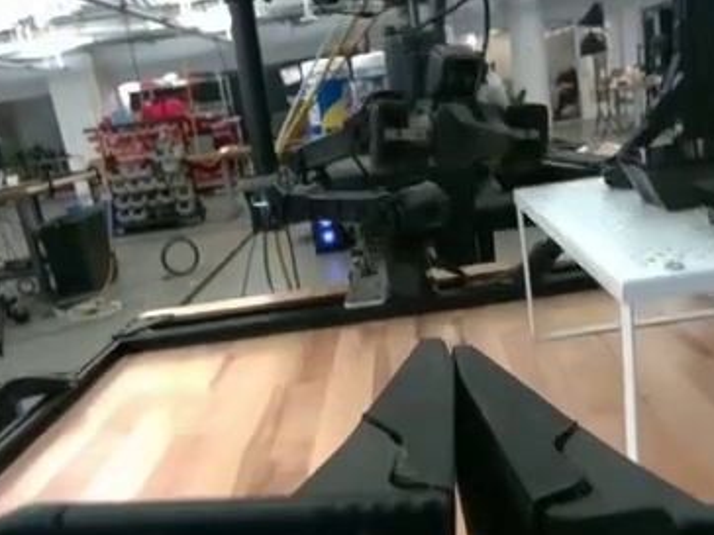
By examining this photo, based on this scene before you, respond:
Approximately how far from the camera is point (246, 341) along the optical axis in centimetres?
63.6

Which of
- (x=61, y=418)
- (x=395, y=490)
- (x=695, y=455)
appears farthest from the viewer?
(x=61, y=418)

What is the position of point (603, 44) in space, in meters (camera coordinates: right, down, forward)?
(1.358, -1.233, 3.389)

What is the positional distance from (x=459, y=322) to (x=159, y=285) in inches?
122.49

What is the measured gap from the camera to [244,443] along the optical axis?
46.1 centimetres

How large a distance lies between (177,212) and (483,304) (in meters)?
3.853

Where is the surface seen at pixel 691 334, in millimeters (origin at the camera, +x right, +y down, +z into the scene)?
(281, 56, 513)

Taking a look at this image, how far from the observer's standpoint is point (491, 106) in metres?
0.587

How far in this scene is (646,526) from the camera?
4.0 cm

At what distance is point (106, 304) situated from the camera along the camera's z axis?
10.943 feet

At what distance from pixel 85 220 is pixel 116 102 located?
0.919 metres

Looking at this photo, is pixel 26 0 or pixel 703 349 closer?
pixel 703 349

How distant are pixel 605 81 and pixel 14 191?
3.395 meters

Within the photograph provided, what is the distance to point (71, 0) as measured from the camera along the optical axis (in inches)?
152.52

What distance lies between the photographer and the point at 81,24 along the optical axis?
154.74 inches

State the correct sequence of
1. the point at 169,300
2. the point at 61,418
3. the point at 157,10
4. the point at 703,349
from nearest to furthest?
the point at 703,349
the point at 61,418
the point at 169,300
the point at 157,10

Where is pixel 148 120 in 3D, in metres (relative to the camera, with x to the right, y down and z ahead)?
(-1.305, -0.926, 4.068)

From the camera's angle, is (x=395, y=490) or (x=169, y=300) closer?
(x=395, y=490)

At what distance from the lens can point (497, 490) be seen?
0.241 ft

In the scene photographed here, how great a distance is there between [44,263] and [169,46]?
4.977 ft

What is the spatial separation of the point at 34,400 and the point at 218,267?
2.877 meters

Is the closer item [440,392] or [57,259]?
[440,392]

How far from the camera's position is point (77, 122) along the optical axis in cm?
409.7
